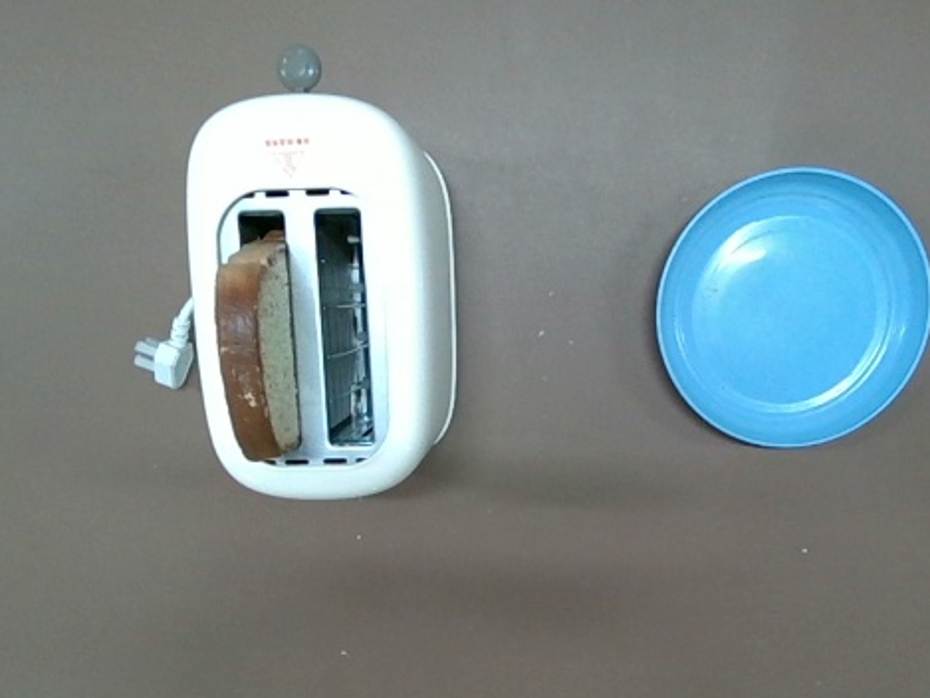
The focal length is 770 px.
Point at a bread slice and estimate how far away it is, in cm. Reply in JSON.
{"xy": [252, 282], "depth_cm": 35.5}
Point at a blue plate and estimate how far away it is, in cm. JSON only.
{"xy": [796, 298], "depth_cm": 56.3}
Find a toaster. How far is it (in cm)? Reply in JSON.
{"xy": [320, 177], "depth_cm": 40.3}
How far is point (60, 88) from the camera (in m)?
0.55
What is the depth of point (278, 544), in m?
0.61
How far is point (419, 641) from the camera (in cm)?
62.7
